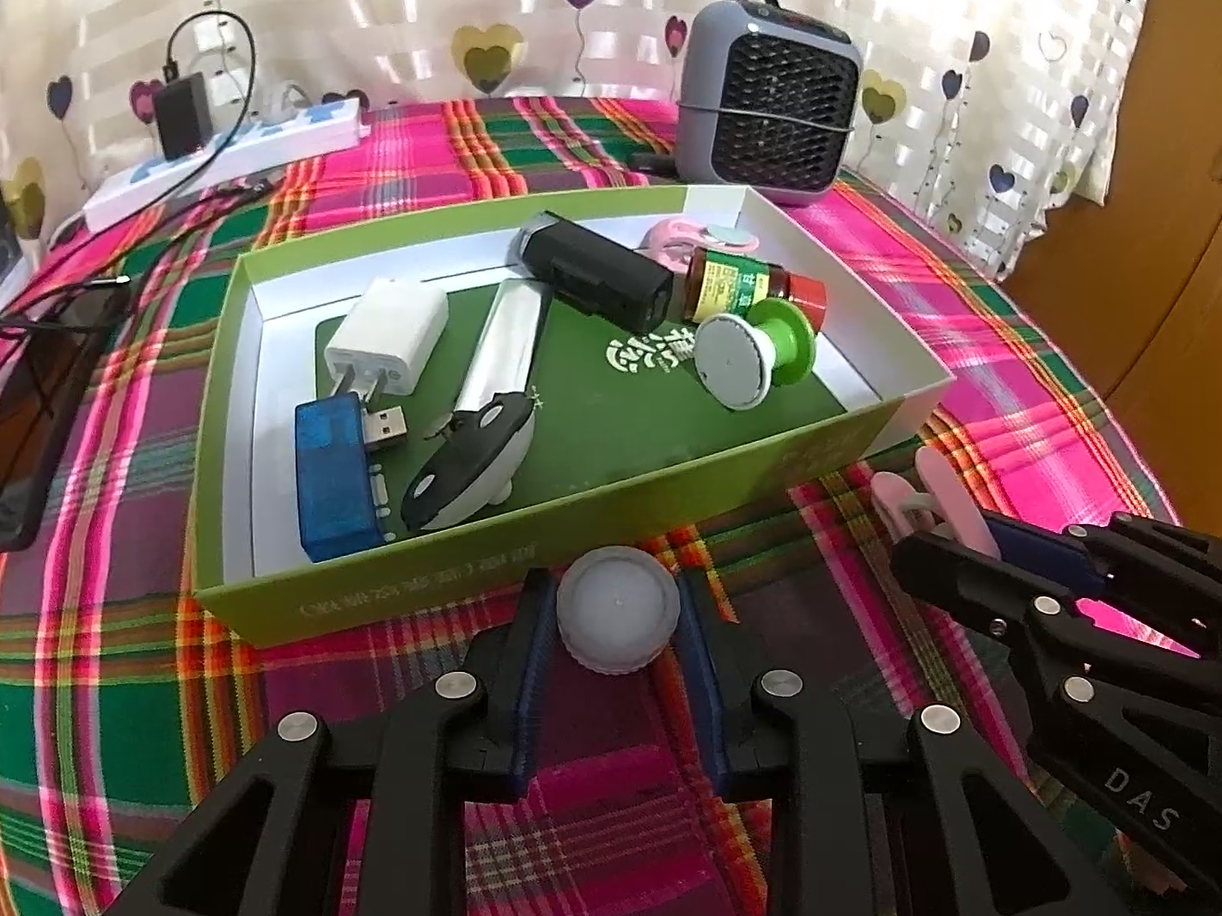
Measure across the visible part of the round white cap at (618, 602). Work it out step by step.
True size ~ 2.9 cm
Edges: (618, 546), (618, 674)
Size in the image = 674 - 546 = 128 px
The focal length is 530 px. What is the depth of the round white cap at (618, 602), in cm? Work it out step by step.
Distance = focal length * true size / size in the image = 530 * 2.9 / 128 = 12.0 cm
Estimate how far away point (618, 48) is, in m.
0.413
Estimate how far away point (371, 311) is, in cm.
16.5
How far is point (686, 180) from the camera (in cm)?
29.7
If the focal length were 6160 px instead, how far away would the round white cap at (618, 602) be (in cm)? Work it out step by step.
Distance = focal length * true size / size in the image = 6160 * 2.9 / 128 = 139.6 cm
